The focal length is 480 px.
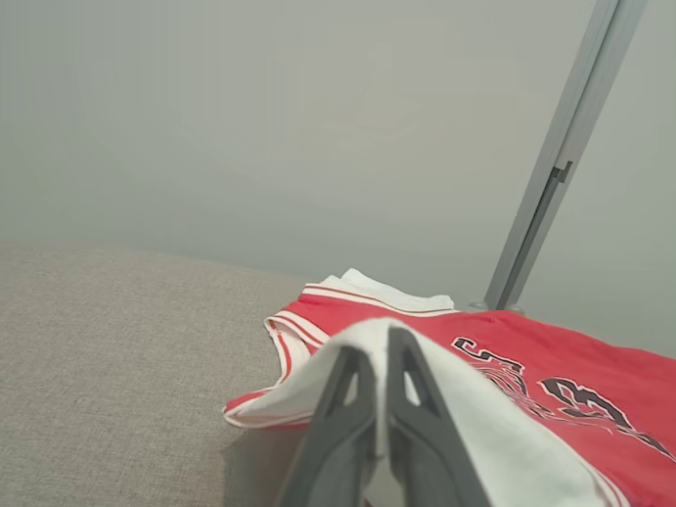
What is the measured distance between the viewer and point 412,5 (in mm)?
669

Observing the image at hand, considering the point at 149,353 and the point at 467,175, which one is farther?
the point at 467,175

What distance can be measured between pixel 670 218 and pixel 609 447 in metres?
0.652

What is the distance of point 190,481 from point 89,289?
22.9 centimetres

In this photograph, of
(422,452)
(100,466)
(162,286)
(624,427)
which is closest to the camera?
(422,452)

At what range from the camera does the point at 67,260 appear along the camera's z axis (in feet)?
1.514

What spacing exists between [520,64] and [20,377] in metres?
0.695

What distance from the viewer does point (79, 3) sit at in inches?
26.74

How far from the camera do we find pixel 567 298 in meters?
0.830

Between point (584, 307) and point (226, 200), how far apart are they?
657 mm

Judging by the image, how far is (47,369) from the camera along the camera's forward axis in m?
0.312

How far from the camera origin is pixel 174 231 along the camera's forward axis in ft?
2.613

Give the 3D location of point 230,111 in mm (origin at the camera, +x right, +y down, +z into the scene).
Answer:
(-151, -202, 726)

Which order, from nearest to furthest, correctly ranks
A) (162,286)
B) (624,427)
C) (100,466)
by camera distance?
(100,466)
(624,427)
(162,286)

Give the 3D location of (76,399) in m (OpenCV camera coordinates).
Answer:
(-0.155, 0.088, 0.291)

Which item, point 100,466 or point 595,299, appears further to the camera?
point 595,299

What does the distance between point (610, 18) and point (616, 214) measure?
298 millimetres

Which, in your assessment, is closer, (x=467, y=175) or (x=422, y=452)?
(x=422, y=452)

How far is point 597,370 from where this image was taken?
1.236ft

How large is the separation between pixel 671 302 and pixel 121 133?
3.197 ft

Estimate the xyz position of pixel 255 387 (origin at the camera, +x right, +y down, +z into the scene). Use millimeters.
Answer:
(-55, 91, 321)

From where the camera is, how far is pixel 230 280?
469mm

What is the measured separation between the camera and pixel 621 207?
0.762 metres
